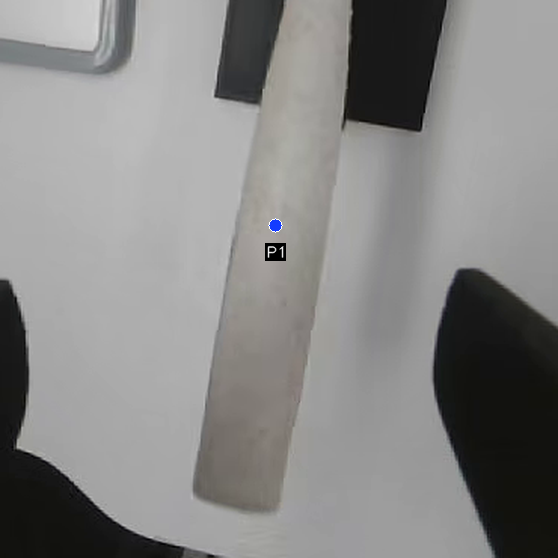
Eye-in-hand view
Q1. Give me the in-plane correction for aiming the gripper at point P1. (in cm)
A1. right 0.9 cm / up 0.5 cm

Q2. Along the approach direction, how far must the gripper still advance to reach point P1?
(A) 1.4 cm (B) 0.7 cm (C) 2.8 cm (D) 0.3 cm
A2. (C)

